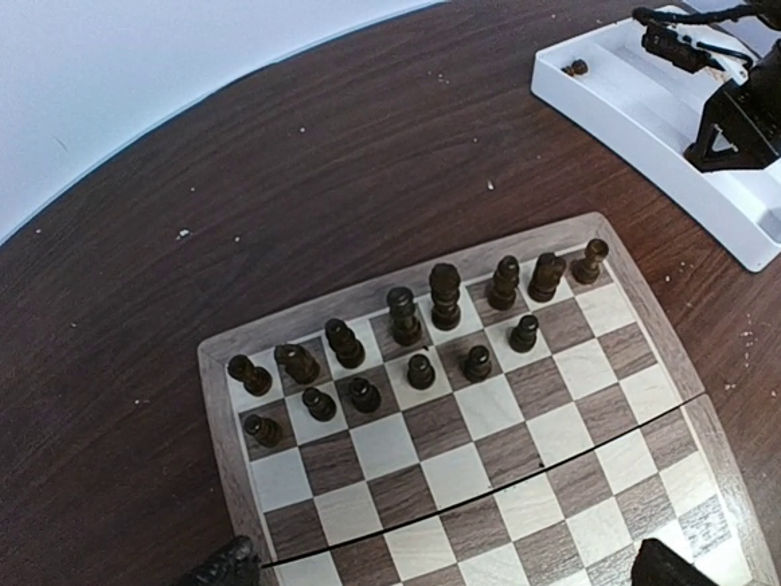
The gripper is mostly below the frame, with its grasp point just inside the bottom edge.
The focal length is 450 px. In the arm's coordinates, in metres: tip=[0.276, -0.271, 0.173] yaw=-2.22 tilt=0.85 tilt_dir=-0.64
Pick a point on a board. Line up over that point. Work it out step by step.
Board: pixel (347, 483)
Where the gripper would land: (450, 547)
Error right in the picture ≈ -0.055 m
Error up in the picture ≈ 0.033 m
Picture right, in the arm's axes = (cos(yaw), sin(yaw)) = (cos(-2.22), sin(-2.22)) = (-0.605, -0.797)
Picture up, in the arm's axes = (-sin(yaw), cos(yaw)) = (0.797, -0.605)
Move = error right × picture right + error up × picture up = -0.055 × (-0.605, -0.797) + 0.033 × (0.797, -0.605) = (0.060, 0.024) m
Target = tip + move = (0.276, -0.271) + (0.060, 0.024) = (0.336, -0.247) m
Length of the move = √(0.060² + 0.024²) = 0.065 m
Lined up before moving (within 0.02 m)? 0.065 ≥ 0.02, so no
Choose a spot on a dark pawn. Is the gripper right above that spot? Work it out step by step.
Dark pawn: pixel (252, 377)
Where the gripper would land: (450, 547)
Error right in the picture ≈ -0.108 m
Error up in the picture ≈ 0.085 m
Picture right, in the arm's axes = (cos(yaw), sin(yaw)) = (cos(-2.22), sin(-2.22)) = (-0.605, -0.797)
Picture up, in the arm's axes = (-sin(yaw), cos(yaw)) = (0.797, -0.605)
Move = error right × picture right + error up × picture up = -0.108 × (-0.605, -0.797) + 0.085 × (0.797, -0.605) = (0.133, 0.035) m
Target = tip + move = (0.276, -0.271) + (0.133, 0.035) = (0.409, -0.236) m
Length of the move = √(0.133² + 0.035²) = 0.138 m
Lined up (within 0.02 m)? 0.138 ≥ 0.02, so no
